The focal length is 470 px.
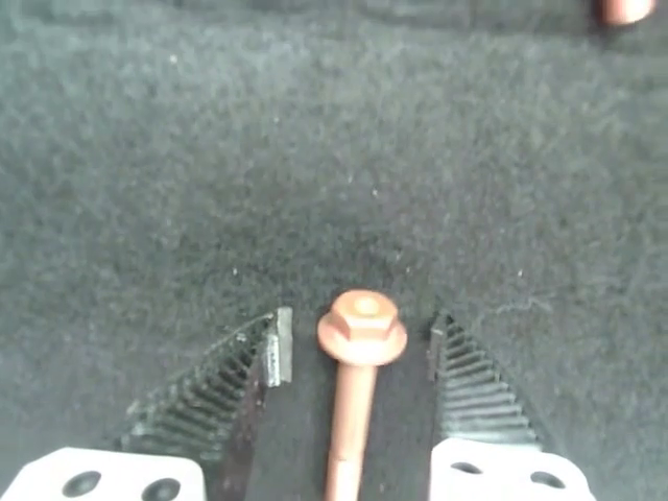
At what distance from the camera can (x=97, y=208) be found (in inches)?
4.87

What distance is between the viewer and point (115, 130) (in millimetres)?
118

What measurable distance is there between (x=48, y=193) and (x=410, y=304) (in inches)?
3.95

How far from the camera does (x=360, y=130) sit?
0.389 feet

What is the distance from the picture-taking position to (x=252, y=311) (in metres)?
0.134

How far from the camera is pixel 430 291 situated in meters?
0.133

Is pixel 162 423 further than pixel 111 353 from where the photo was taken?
No

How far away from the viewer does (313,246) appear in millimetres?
128

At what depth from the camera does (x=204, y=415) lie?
0.088 metres

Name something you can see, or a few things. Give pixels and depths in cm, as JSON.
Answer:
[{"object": "copper bolt", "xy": [355, 397], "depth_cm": 12.2}]

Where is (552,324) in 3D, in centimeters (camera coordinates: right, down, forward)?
(6.6, 2.3, 13.7)

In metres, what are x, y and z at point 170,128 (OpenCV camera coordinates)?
(-0.038, -0.028, 0.118)

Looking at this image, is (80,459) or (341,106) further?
(341,106)

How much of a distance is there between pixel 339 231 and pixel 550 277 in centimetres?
6.0

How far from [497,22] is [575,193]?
48mm

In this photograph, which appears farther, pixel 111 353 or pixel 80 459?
pixel 111 353

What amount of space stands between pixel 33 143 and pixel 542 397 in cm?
15.8

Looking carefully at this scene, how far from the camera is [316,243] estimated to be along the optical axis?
0.128m
